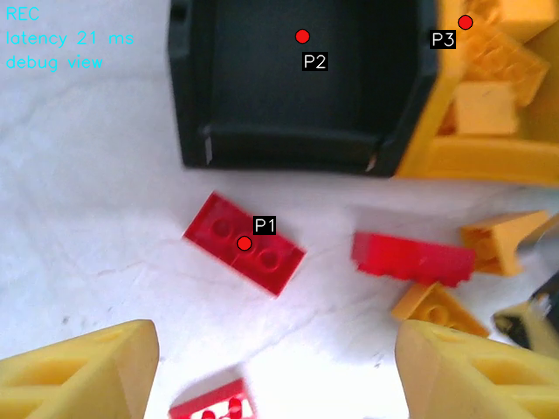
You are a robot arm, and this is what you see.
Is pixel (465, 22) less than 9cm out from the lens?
no
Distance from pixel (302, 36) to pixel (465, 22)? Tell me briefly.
The Euclidean distance from pixel (465, 22) to pixel (302, 36) measures 10.5cm.
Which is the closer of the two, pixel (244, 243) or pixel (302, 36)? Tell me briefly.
For pixel (244, 243) versus pixel (302, 36), closer to the camera is pixel (244, 243).
